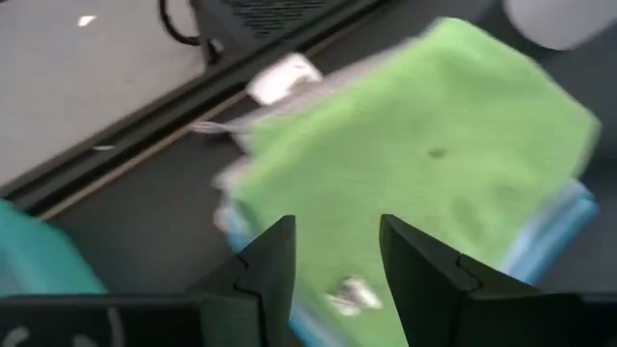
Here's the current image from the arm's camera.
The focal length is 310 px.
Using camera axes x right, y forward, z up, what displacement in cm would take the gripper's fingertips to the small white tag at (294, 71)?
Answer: (-2.4, 14.2, 10.4)
